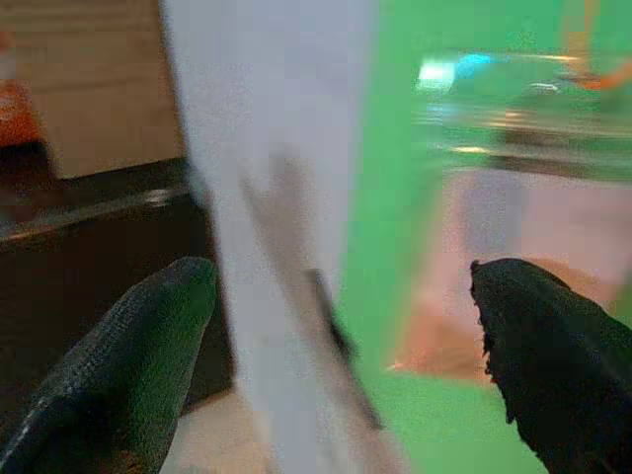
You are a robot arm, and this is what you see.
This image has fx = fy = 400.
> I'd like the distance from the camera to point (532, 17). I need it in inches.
4.9 in
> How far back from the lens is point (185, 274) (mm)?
85 mm
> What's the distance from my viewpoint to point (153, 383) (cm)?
6.6 cm
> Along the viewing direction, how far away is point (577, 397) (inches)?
2.6 in
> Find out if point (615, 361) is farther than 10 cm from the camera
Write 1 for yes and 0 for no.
0
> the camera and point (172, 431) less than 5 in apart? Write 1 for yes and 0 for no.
1
